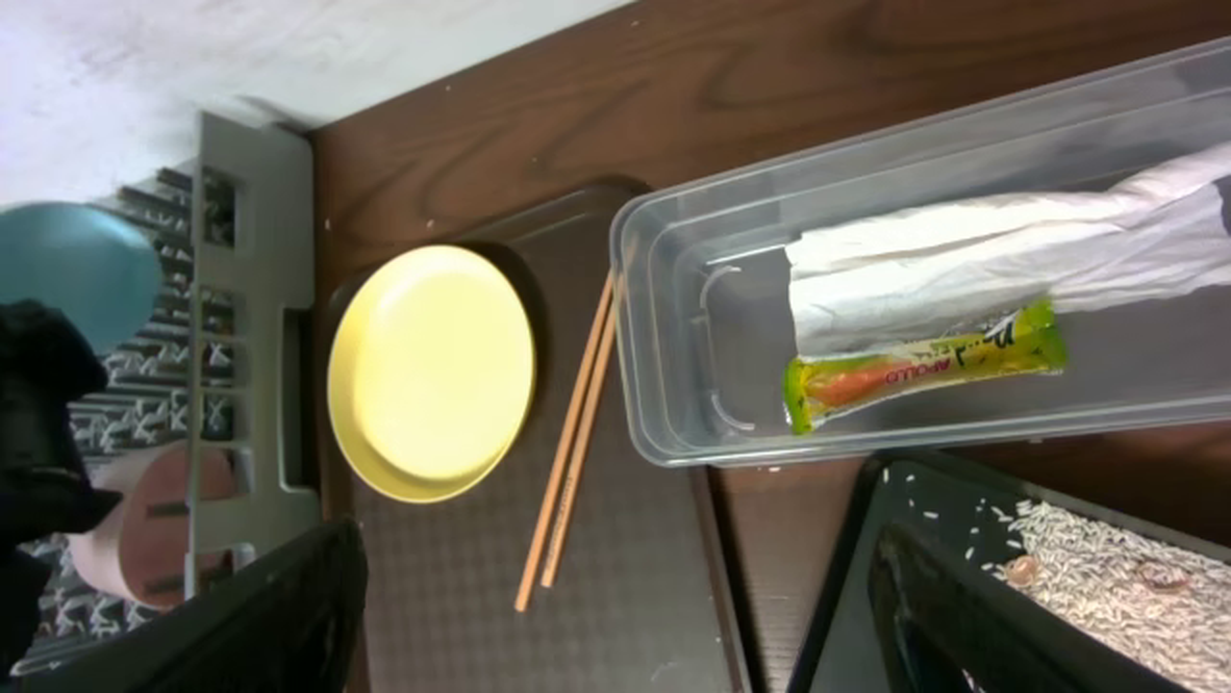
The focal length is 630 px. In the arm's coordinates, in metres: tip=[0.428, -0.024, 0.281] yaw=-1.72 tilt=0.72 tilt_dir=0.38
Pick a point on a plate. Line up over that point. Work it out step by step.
Plate: pixel (433, 343)
Where the gripper would land: (816, 486)
Error right in the image ≈ -0.272 m
Error up in the image ≈ 0.099 m
Image right, in the arm's axes = (cos(yaw), sin(yaw)) = (cos(-1.72), sin(-1.72)) = (-0.149, -0.989)
Image up, in the arm's axes = (-sin(yaw), cos(yaw)) = (0.989, -0.149)
Move = error right * image right + error up * image up = -0.272 * (-0.149, -0.989) + 0.099 * (0.989, -0.149) = (0.138, 0.254) m
New position = tip + move = (0.428, -0.024) + (0.138, 0.254) = (0.566, 0.230) m
Distance to move = sqrt(0.138^2 + 0.254^2) = 0.289 m
Lined up before the move (within 0.02 m)? 0.289 >= 0.02, so no
